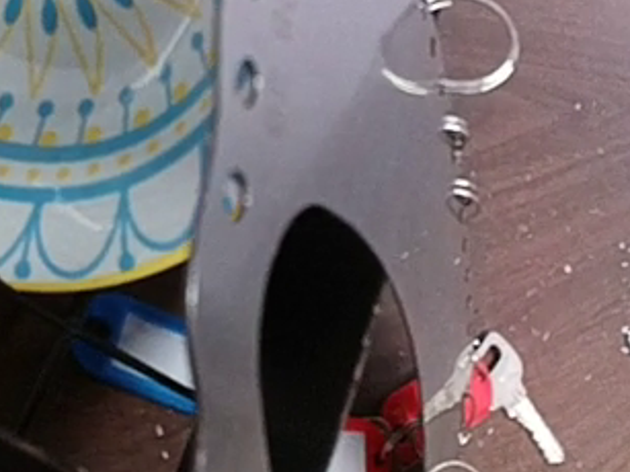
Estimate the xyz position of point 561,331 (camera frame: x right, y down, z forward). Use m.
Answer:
(0.094, 0.036, 0.250)

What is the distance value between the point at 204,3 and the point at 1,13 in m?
0.044

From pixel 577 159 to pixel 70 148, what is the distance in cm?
25.1

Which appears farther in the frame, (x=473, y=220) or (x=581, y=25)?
(x=581, y=25)

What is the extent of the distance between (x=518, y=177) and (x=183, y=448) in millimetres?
181

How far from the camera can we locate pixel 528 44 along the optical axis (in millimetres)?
334

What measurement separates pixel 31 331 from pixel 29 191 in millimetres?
34

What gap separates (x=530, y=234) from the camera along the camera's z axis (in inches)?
10.34

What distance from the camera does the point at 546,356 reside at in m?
0.239

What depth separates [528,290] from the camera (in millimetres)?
248

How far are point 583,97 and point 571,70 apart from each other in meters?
0.017

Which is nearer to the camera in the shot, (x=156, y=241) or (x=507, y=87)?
(x=156, y=241)

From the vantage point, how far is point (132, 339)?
6.03 inches

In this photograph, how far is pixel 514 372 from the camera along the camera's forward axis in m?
0.222

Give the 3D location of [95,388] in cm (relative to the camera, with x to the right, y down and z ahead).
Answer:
(-4.9, 3.4, 14.6)

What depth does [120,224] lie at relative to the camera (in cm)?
12.5

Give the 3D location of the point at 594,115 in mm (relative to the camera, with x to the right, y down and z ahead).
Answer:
(148, -62, 343)

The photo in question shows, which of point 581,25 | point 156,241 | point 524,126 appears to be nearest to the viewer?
point 156,241

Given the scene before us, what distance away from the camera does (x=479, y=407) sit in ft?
0.674

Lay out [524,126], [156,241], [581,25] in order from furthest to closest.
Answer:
[581,25]
[524,126]
[156,241]

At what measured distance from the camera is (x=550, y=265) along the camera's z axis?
0.263 metres
